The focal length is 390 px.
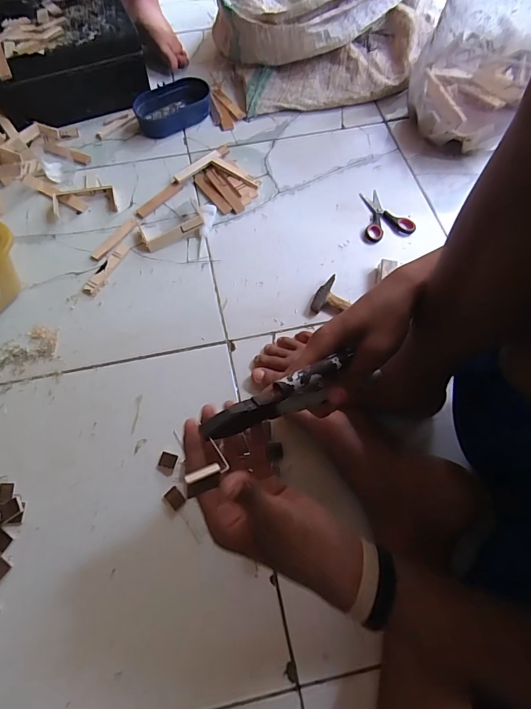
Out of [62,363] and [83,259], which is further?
[83,259]

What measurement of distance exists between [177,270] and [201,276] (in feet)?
0.136

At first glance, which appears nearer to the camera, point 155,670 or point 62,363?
point 155,670

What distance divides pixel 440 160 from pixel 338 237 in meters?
0.266

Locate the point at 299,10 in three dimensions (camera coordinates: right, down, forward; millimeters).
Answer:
(61, -618, 645)

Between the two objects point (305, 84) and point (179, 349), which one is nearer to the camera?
point (179, 349)

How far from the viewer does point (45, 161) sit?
2.152 feet

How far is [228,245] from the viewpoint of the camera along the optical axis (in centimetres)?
63.5

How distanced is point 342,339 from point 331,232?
368 mm

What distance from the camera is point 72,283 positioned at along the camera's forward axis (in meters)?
0.593

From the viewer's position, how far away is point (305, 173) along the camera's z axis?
698 mm

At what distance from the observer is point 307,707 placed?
1.437 ft

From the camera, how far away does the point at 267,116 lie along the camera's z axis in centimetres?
73.5

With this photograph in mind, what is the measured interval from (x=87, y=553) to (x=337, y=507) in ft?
0.971

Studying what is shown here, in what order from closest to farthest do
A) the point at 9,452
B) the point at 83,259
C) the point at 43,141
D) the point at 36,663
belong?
1. the point at 36,663
2. the point at 9,452
3. the point at 83,259
4. the point at 43,141

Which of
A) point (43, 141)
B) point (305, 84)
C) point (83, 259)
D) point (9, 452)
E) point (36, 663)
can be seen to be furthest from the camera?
point (305, 84)

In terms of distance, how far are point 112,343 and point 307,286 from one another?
312mm

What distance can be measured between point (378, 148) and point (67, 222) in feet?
1.943

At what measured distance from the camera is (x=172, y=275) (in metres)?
0.611

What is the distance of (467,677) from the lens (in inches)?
14.54

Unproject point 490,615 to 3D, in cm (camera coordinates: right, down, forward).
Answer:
(18.7, 21.6, 36.7)

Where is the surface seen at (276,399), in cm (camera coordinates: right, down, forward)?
(0.8, 3.5, 32.4)

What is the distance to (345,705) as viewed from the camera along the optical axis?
1.443 feet
